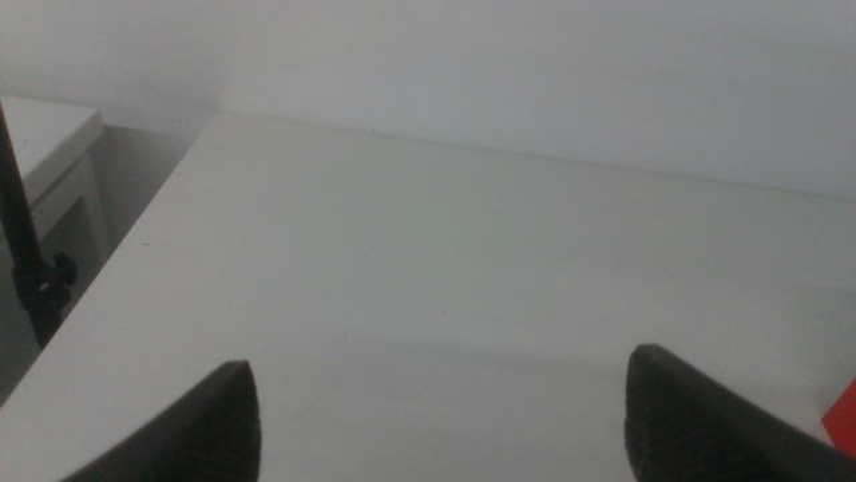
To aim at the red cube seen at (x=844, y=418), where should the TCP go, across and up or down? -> You'd go 9.9 inches to the right and 6.4 inches down.
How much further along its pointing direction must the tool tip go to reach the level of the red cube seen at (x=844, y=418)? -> Around 8.2 inches to go.
